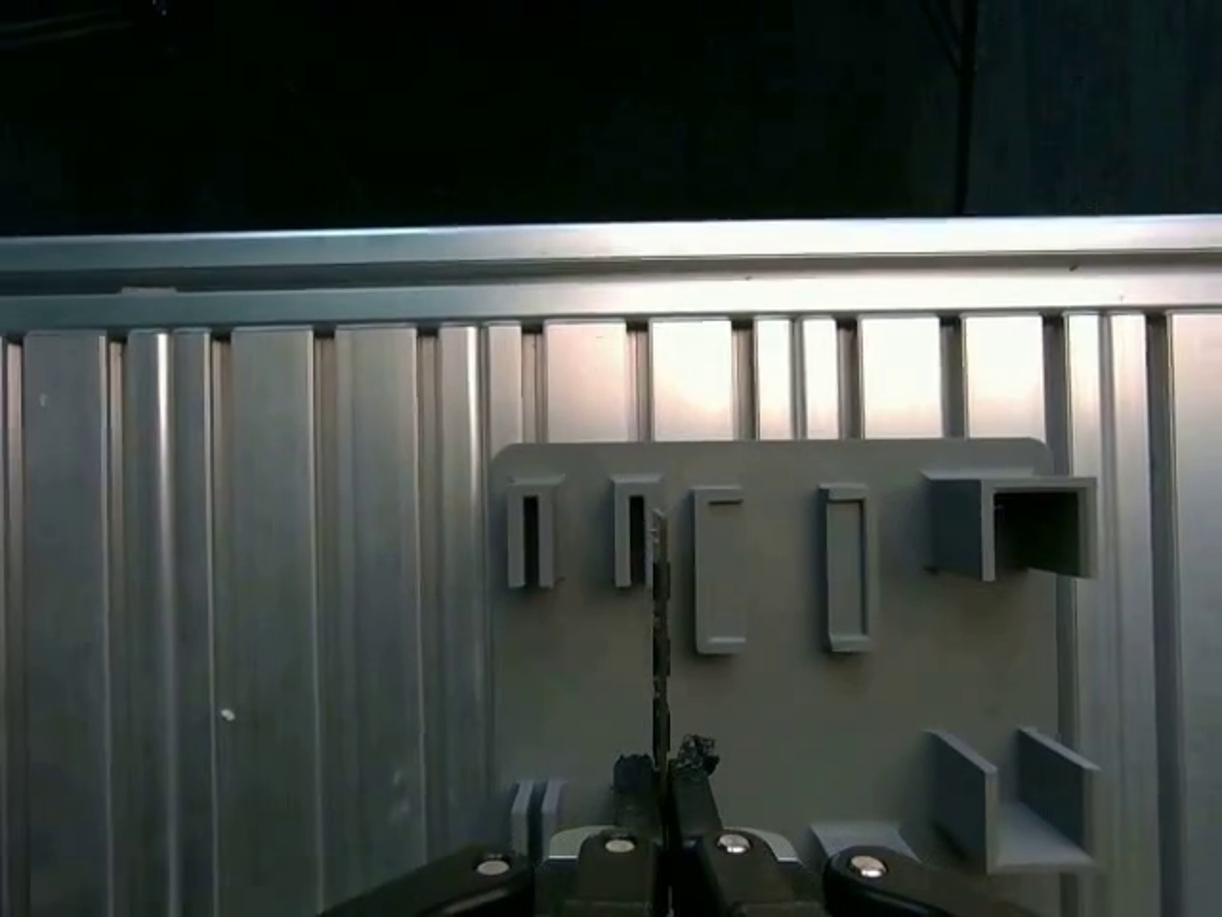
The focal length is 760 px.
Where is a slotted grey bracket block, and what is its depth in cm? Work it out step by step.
Position in the image: (1041, 830)
Endpoints: (932, 804), (1092, 800)
Apparent size = √((1092 - 932)² + (804 - 800)²) = 160 px
Real size ≈ 5.1 cm
Depth = focal length · real size / apparent size = 760 · 5.1 / 160 = 24.2 cm
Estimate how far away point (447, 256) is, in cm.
28.5
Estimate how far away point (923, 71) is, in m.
1.085
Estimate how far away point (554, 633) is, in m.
0.279
